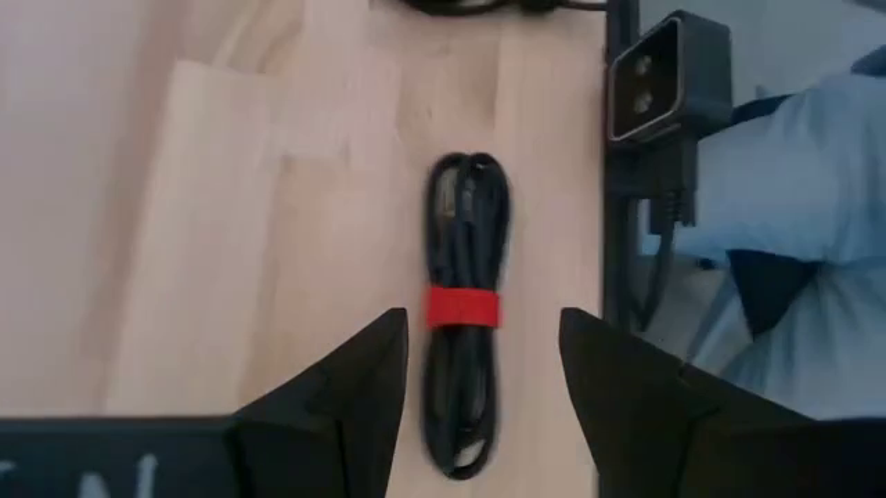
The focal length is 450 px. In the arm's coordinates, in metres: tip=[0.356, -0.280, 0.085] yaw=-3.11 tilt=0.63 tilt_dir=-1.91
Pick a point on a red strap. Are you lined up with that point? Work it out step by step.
Red strap: pixel (460, 306)
Spot straight below the gripper: (430, 341)
Error right in the image ≈ 0.008 m
Error up in the image ≈ 0.013 m
Image right, in the arm's axes = (cos(yaw), sin(yaw)) = (cos(-3.11), sin(-3.11)) = (-1.000, -0.032)
Image up, in the arm's axes = (-sin(yaw), cos(yaw)) = (0.032, -1.000)
Move = error right × image right + error up × image up = 0.008 × (-1.000, -0.032) + 0.013 × (0.032, -1.000) = (-0.008, -0.013) m
Goal = tip + move = (0.356, -0.280) + (-0.008, -0.013) = (0.348, -0.293) m
Length of the move = √((-0.008)² + (-0.013)²) = 0.015 m
Lined up (within 0.02 m)? 0.015 < 0.02, so yes
